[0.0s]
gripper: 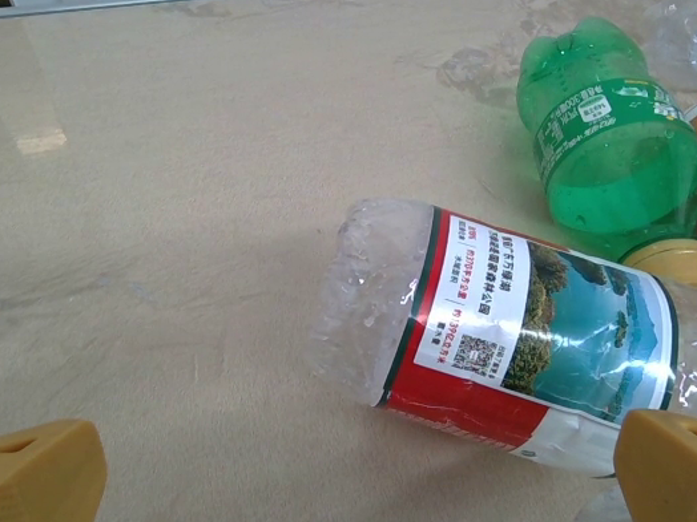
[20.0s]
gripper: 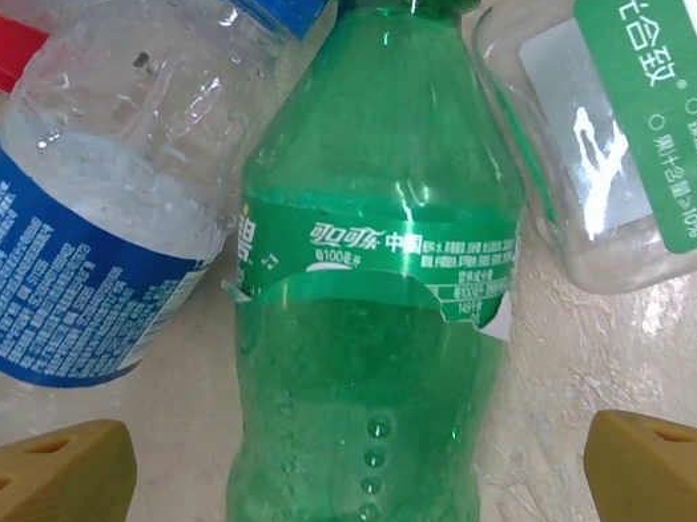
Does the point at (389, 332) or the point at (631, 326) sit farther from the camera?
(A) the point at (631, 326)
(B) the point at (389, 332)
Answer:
A
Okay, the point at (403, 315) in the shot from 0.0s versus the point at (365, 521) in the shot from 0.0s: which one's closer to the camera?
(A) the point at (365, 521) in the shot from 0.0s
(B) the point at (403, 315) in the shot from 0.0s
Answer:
B
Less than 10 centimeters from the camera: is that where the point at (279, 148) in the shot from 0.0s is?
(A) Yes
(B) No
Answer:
B
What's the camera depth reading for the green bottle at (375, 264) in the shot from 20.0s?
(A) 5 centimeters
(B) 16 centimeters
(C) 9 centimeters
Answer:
C
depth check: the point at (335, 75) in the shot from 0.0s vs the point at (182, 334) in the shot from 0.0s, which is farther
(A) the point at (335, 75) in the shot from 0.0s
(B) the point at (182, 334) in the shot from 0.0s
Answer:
A
